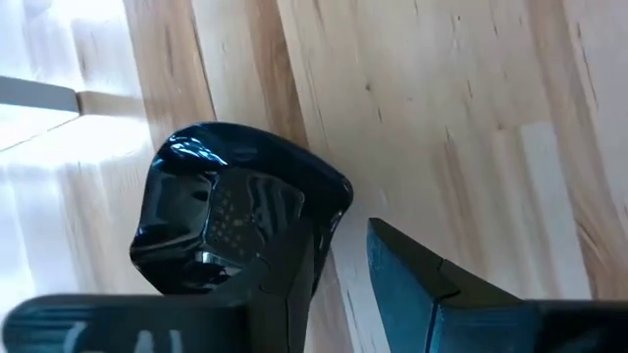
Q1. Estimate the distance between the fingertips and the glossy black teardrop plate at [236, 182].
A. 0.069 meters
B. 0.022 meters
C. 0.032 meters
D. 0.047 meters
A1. D. 0.047 meters

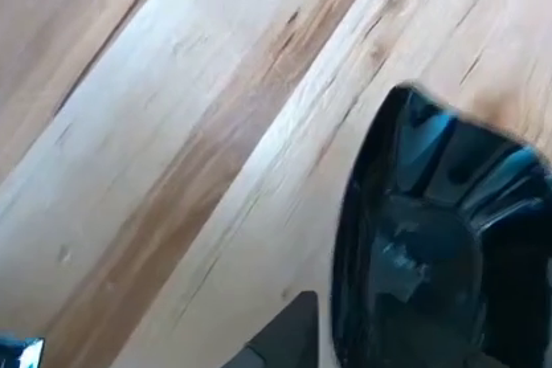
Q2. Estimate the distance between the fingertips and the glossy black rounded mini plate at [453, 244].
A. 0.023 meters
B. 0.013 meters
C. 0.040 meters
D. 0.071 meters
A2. C. 0.040 meters

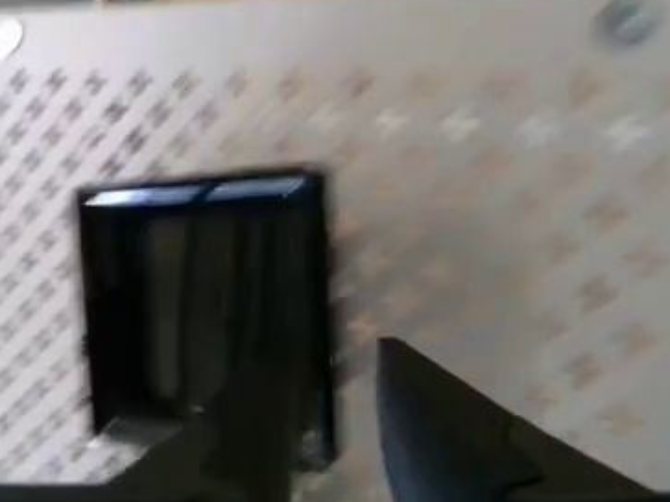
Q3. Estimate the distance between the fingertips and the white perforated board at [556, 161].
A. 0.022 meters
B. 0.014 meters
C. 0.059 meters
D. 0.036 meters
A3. C. 0.059 meters

